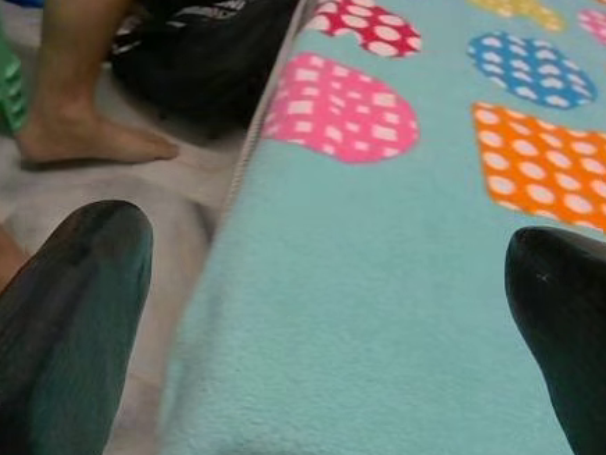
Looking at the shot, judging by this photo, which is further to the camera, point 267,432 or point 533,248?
point 267,432

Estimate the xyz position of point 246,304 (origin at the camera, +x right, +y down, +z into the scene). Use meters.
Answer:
(-0.027, 0.036, 0.274)

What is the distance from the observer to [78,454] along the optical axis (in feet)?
0.235

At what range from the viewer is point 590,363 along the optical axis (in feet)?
0.250

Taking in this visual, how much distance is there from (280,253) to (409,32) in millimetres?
343

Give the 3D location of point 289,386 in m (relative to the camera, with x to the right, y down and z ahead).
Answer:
(-0.006, 0.068, 0.248)

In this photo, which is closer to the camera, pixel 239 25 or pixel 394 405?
pixel 394 405

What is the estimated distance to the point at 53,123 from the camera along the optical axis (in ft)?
2.704

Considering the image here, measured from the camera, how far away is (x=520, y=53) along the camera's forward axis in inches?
22.66

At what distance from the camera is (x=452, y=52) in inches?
21.27

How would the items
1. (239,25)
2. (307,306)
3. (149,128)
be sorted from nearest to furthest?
(307,306)
(239,25)
(149,128)

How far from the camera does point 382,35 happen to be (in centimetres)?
53.0

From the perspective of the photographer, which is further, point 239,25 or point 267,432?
point 239,25

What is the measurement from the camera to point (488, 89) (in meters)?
0.501

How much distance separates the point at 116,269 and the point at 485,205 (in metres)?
0.328

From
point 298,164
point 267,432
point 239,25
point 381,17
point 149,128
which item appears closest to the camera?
point 267,432

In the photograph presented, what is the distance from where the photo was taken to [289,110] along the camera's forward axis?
0.407 metres

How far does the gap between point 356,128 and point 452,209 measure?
93 mm

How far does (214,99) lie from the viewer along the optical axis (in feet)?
3.042

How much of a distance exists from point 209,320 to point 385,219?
12.8 centimetres

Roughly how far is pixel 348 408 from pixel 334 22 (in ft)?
1.245

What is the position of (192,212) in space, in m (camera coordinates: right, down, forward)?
(-0.172, -0.024, 0.885)

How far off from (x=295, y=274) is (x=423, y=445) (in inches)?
3.96
